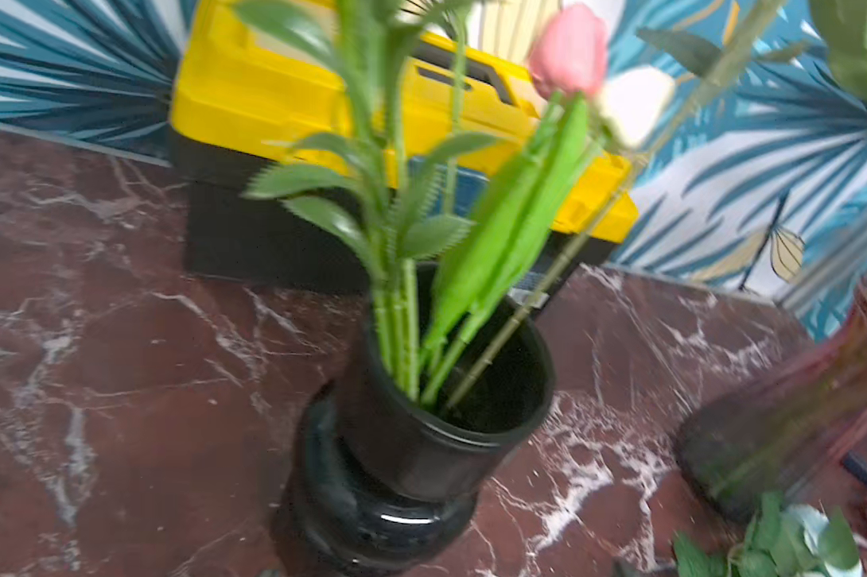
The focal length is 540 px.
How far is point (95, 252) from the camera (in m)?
0.40
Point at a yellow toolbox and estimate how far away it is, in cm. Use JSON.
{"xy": [257, 95], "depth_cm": 32.5}
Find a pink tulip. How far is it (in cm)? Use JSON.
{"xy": [569, 56], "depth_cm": 25.0}
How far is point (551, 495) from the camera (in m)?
0.43
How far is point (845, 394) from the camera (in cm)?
40.5
